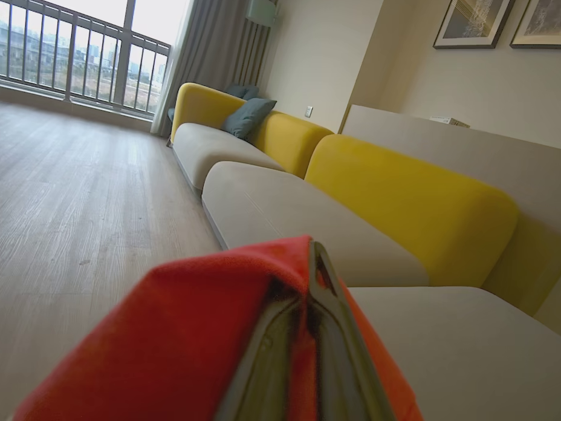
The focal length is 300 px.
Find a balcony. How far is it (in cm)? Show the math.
Location: (72, 57)
Endpoints: (61, 99), (82, 13)
Size in pixels = sqrt((82 - 61)**2 + (99 - 13)**2) = 89 px
True size ~ 88.9 cm
Distance from the camera = focal length * true size / size in pixels = 300 * 88.9 / 89 = 299.7 cm
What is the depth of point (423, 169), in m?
1.197
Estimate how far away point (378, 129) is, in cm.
186.4
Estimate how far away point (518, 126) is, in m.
1.509
